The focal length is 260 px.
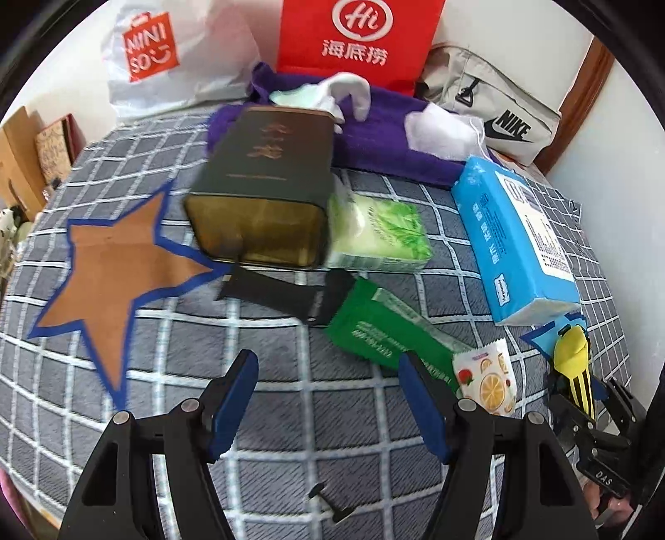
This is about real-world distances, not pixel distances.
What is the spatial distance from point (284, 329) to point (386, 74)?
40.1 cm

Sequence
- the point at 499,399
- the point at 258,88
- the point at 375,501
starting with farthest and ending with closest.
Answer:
1. the point at 258,88
2. the point at 499,399
3. the point at 375,501

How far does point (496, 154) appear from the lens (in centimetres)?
36.5

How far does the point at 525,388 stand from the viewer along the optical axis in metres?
0.152

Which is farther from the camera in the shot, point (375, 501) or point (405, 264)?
point (405, 264)

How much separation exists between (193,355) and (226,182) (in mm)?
97

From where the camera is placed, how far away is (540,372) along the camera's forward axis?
160 millimetres

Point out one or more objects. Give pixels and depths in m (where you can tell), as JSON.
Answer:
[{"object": "green packet", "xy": [386, 327], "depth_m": 0.149}, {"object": "brown star mat", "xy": [121, 266], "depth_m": 0.144}, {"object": "green tissue pack", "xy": [378, 236], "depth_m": 0.168}, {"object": "grey Nike bag", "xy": [494, 108], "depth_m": 0.294}, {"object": "Miniso bag", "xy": [166, 54]}, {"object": "red paper bag", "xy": [357, 37]}]

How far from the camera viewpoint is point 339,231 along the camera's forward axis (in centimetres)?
15.8

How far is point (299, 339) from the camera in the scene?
146 millimetres

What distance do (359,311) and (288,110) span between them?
16.2 centimetres

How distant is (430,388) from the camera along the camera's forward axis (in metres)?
0.082

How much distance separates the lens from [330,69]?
28.1 cm

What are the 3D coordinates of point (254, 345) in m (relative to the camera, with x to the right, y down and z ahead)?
(-0.043, 0.033, 0.140)

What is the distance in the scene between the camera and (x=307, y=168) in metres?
0.128

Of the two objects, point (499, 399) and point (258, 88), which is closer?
point (499, 399)

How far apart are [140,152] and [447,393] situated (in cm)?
35.1

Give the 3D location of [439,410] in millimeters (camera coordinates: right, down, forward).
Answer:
(36, 40, 71)
